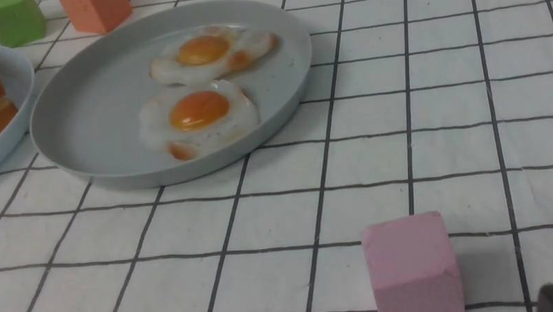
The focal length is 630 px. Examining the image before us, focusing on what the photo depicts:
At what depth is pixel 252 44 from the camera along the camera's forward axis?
1.468 feet

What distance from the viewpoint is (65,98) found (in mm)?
456

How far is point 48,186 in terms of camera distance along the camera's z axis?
403 millimetres

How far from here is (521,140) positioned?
0.33m

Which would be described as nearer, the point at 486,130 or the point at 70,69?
the point at 486,130

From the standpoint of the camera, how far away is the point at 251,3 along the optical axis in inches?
18.68

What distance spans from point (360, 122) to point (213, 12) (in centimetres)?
17.6

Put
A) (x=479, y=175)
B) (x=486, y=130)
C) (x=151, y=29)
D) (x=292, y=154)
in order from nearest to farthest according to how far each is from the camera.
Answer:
1. (x=479, y=175)
2. (x=486, y=130)
3. (x=292, y=154)
4. (x=151, y=29)

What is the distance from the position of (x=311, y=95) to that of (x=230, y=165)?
0.07 m

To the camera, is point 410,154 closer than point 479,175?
No

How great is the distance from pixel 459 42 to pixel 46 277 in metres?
0.28

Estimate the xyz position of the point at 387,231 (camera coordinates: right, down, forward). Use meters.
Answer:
(0.047, 0.032, 0.259)

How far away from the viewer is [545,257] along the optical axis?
0.882 ft

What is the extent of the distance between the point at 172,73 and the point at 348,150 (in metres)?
0.15

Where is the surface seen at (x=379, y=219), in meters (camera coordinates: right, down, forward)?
(0.052, 0.032, 0.313)

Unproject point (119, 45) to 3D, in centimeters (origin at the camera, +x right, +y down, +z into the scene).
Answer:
(-11.6, -8.2, 48.9)

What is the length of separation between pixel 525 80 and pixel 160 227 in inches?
8.93

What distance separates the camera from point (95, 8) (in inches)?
20.61

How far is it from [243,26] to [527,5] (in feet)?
0.67

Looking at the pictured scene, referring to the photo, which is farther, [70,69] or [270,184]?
[70,69]

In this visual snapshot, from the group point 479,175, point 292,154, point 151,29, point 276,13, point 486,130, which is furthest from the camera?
point 151,29

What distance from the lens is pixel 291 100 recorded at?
0.38 m

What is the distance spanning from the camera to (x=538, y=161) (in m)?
0.31
